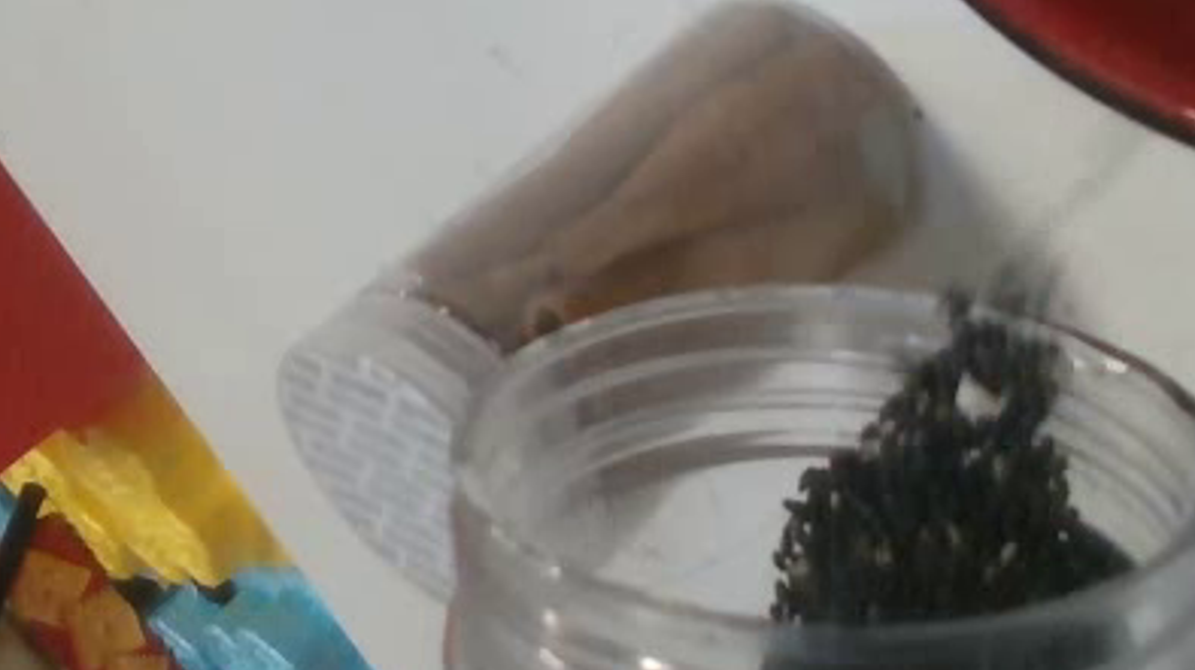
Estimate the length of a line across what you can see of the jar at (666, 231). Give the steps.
Real span ≈ 13.0 cm
Opposite edges: (333, 498), (881, 61)
Apparent span = √((881 − 333)² + (498 − 61)²) = 701 px
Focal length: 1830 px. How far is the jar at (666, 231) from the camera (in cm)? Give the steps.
Distance from the camera = focal length × real span ÷ apparent span = 1830 × 13.0 ÷ 701 = 33.9 cm
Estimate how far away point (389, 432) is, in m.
0.315
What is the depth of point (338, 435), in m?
0.328
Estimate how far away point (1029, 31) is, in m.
0.240
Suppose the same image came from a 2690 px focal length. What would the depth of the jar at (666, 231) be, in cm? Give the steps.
Distance from the camera = focal length × real span ÷ apparent span = 2690 × 13.0 ÷ 701 = 49.9 cm
